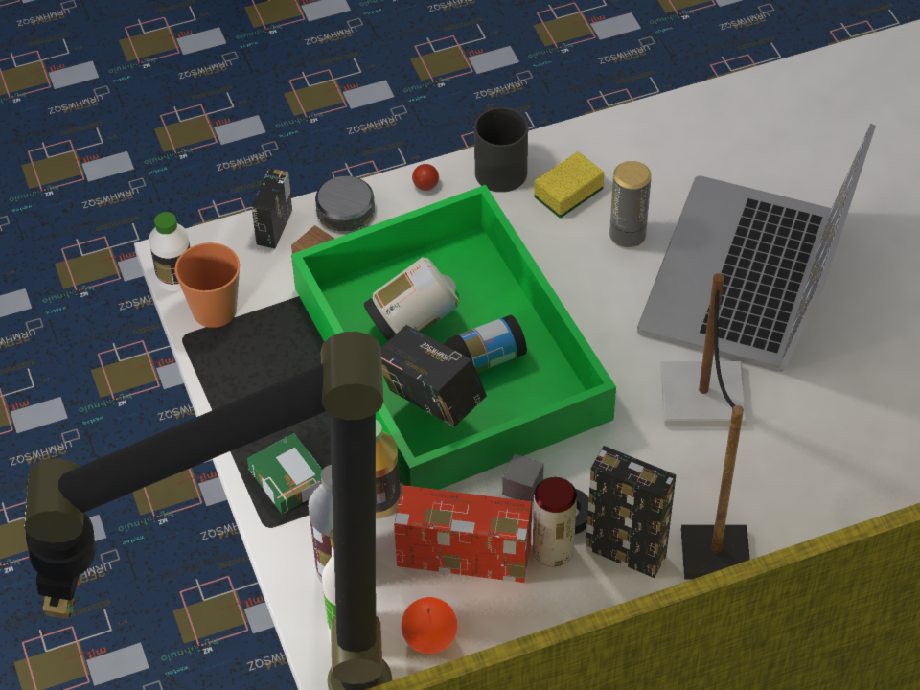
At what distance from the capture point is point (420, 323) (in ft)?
9.48

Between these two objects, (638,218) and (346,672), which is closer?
(346,672)

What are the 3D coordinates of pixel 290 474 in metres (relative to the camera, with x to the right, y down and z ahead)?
(-0.222, 0.170, 2.783)

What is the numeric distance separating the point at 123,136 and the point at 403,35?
2.010 feet

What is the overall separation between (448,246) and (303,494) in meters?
0.48

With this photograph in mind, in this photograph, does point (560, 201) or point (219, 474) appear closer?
point (219, 474)

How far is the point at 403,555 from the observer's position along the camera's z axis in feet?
8.87

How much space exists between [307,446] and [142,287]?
117.6 centimetres

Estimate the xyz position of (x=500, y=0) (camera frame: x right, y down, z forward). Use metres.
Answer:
(0.084, -0.713, 4.393)

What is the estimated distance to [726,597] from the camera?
7.473ft

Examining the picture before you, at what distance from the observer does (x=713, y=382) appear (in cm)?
288.3

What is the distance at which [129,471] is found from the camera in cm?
216.2

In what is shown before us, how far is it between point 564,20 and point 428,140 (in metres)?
0.43

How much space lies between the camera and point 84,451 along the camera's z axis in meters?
3.70

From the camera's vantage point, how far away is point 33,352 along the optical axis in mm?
3841

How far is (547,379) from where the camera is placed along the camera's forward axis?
2905 millimetres

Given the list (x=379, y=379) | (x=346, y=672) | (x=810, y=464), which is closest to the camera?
(x=379, y=379)
